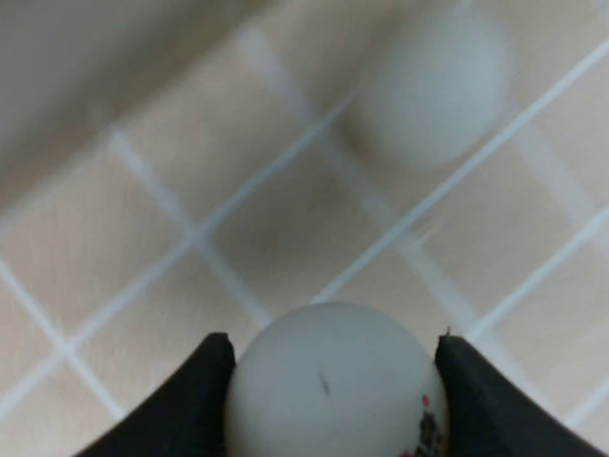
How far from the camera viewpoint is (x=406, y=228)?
7.35 inches

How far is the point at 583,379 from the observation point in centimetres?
18.3

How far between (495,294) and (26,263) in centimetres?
14.9

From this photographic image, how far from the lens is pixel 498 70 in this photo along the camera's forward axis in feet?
0.630

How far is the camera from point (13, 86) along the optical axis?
0.189m

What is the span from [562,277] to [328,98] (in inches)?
3.82

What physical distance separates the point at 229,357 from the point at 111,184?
3.82 inches

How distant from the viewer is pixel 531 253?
0.187 m

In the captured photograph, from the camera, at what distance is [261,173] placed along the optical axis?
7.36 inches

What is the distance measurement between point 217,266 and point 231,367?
75mm

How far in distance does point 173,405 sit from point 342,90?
0.129 meters

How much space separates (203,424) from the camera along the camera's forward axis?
0.092 metres

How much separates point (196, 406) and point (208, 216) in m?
0.103

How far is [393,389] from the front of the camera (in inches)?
3.68

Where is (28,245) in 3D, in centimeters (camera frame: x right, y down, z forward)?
(-8.6, 0.5, 18.2)

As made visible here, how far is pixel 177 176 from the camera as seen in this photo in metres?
0.186

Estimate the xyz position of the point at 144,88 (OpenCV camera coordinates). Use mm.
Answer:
(-52, -46, 190)

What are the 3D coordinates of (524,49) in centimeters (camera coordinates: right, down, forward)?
(7.4, -6.1, 19.3)
